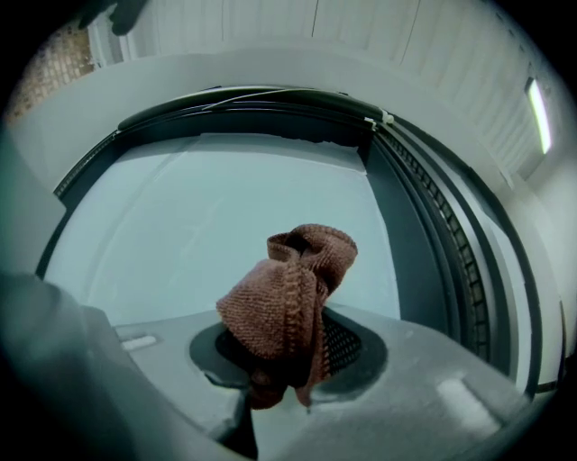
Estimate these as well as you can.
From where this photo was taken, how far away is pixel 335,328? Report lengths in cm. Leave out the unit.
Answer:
6.7
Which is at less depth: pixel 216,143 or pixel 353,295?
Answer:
pixel 353,295
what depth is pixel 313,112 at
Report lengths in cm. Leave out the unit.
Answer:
22.7
